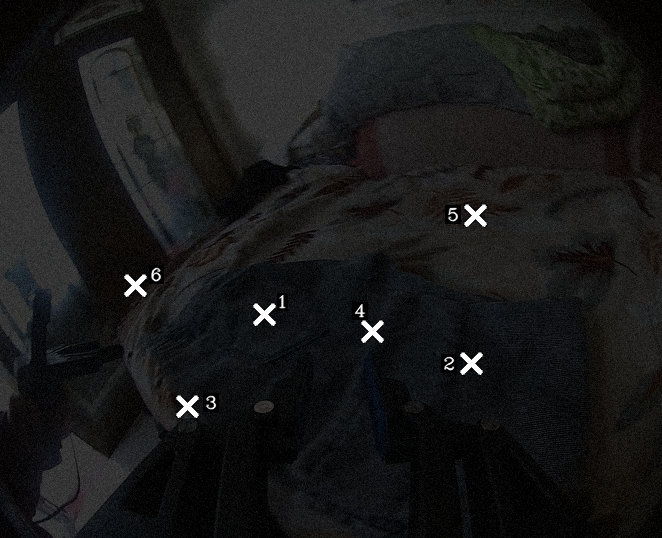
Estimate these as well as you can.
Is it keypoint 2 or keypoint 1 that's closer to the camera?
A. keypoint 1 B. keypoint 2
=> B
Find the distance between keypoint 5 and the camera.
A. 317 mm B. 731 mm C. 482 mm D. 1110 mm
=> A
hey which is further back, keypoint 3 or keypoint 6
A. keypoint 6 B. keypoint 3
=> A
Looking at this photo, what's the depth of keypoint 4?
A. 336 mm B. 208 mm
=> B
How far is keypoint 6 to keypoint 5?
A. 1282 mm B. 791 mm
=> A
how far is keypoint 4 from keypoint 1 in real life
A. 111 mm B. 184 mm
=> A
